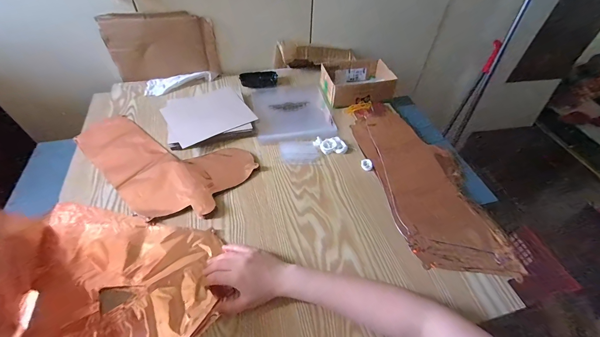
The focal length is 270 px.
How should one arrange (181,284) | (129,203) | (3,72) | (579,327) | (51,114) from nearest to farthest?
(181,284) < (129,203) < (579,327) < (3,72) < (51,114)

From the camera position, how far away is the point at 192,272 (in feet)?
1.48

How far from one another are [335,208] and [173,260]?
1.015 ft

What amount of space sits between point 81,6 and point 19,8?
0.15 m

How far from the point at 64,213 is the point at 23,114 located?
1.960 ft

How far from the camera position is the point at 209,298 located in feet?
1.42

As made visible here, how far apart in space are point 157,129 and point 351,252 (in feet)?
1.78

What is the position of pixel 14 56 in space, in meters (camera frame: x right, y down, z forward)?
(-0.836, -0.327, 0.803)

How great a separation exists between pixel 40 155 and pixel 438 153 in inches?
37.63

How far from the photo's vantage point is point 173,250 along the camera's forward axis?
0.47m

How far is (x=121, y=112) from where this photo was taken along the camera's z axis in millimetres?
723

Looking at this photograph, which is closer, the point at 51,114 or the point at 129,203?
the point at 129,203

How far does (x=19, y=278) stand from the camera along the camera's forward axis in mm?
391

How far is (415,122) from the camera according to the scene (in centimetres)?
83.9

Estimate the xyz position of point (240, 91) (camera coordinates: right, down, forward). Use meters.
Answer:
(-0.171, -0.220, 0.782)

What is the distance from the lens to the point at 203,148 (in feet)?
2.12

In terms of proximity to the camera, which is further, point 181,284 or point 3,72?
point 3,72

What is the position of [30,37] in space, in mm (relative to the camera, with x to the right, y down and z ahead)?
(-802, -390, 815)

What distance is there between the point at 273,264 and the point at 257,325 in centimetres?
8.8

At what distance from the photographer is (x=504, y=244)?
1.742 ft

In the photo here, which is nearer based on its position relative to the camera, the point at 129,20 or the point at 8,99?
the point at 129,20

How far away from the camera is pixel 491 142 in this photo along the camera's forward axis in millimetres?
965

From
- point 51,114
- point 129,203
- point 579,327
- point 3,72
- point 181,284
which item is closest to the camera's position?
point 181,284
